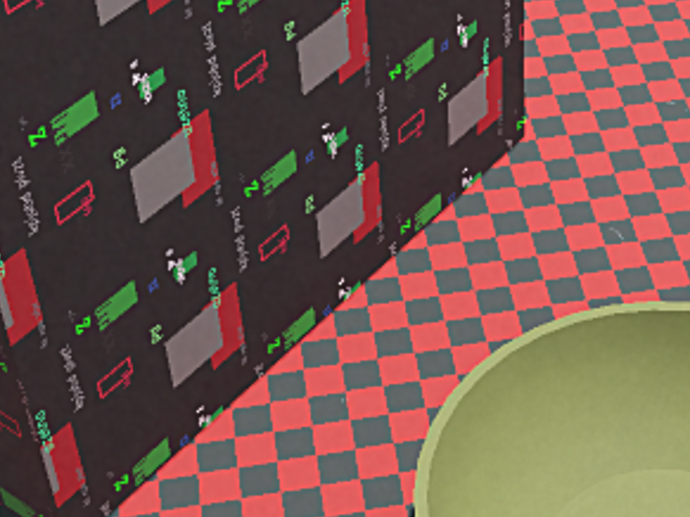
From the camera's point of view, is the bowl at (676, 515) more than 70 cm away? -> No.
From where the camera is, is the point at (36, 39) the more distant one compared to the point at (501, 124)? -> No.
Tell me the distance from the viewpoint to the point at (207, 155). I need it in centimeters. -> Approximately 43.0 cm.
